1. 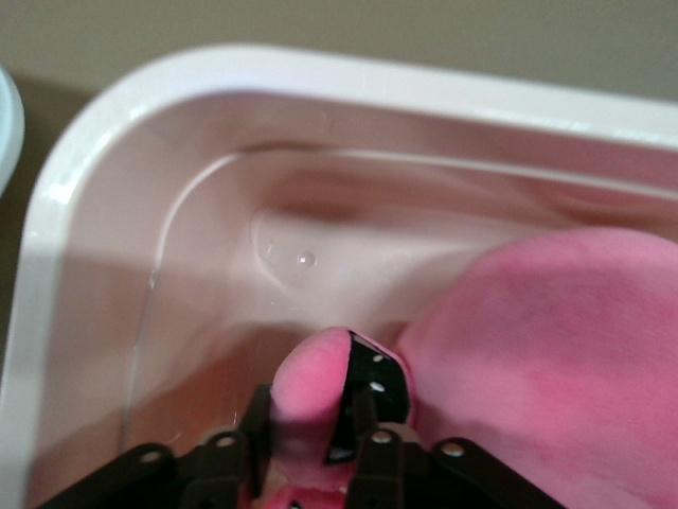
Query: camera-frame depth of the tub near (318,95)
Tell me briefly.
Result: The camera is 10.3 cm from the tub near (318,95).
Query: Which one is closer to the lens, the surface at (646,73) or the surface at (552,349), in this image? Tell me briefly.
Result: The surface at (552,349), it seems.
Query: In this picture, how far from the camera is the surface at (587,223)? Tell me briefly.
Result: Somewhere near 20.0 cm.
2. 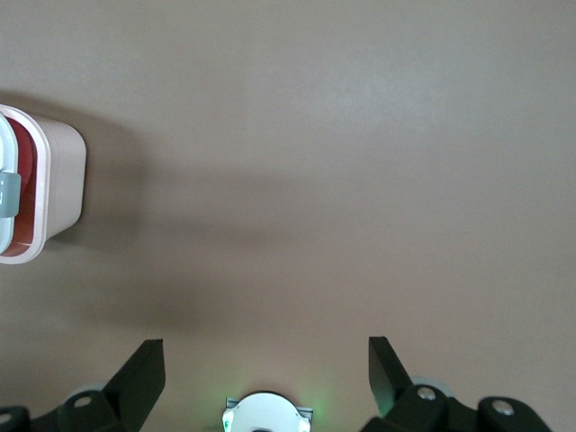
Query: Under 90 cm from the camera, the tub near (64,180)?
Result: yes
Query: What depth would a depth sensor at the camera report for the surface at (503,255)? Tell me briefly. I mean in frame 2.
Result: About 62.9 cm.
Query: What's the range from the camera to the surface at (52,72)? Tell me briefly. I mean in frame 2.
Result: Depth: 59.9 cm.
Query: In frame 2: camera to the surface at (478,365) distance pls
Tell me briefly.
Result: Looks like 68.6 cm.
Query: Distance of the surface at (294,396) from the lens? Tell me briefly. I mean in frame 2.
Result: Its depth is about 73.0 cm.
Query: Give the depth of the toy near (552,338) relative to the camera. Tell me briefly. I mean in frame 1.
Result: It's 16.8 cm away.
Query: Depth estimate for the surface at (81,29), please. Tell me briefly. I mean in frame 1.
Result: 25.7 cm.
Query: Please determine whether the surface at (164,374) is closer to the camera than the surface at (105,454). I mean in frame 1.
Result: no
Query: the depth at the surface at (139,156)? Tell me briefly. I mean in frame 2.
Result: The depth is 62.6 cm.
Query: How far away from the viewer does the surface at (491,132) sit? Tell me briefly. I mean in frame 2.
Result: Around 58.0 cm.
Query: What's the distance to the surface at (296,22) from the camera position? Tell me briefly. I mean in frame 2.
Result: Looks like 55.7 cm.
